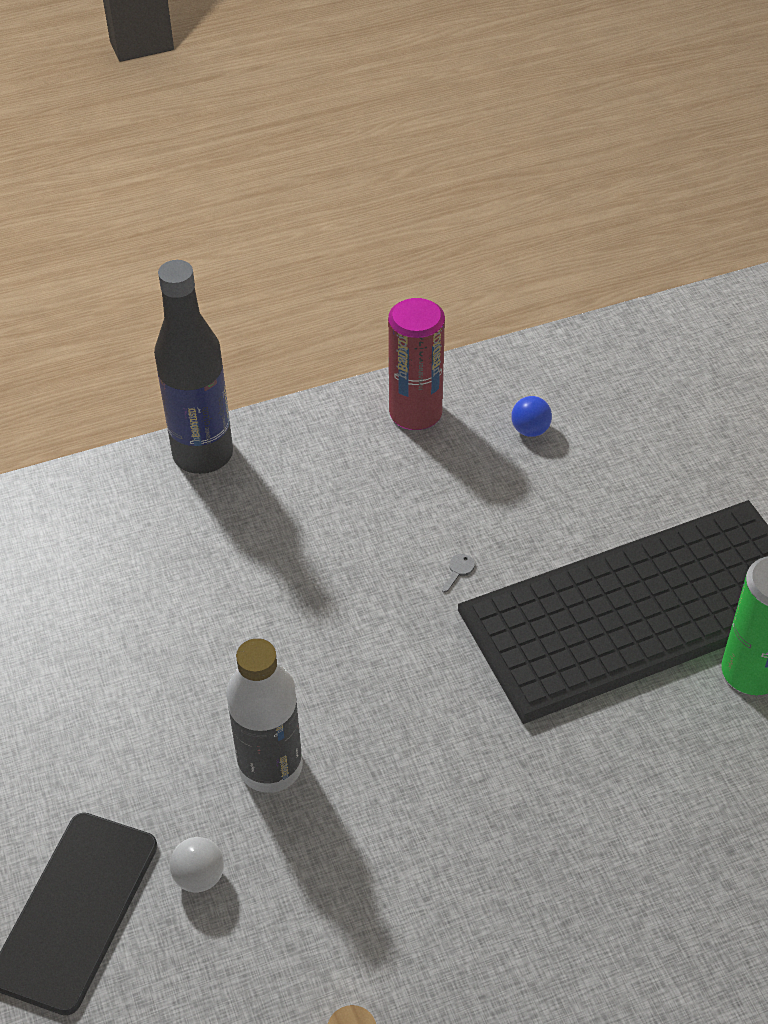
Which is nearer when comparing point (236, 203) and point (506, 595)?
point (506, 595)

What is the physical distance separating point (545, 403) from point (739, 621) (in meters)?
0.330

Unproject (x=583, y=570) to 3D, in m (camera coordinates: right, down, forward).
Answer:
(0.180, 0.053, 1.377)

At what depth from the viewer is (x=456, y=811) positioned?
4.075 ft

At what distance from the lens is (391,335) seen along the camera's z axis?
1429 mm

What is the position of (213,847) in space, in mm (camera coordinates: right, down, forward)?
(-132, 260, 1185)

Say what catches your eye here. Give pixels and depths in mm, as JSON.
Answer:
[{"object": "keyboard", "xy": [617, 612], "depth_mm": 1349}, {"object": "bottle", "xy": [264, 718], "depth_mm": 1169}]

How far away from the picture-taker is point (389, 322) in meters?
1.423

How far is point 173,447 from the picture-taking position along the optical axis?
1.468 m

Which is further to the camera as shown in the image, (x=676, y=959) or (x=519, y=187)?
(x=519, y=187)

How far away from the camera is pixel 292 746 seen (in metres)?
1.221

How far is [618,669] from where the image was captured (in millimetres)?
1311

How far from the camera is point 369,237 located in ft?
10.265

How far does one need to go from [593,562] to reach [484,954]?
1.252 feet

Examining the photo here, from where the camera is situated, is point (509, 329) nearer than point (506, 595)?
No

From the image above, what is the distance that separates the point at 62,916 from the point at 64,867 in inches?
1.63

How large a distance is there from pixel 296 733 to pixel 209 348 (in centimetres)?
36.9

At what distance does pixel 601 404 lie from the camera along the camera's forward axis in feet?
5.028
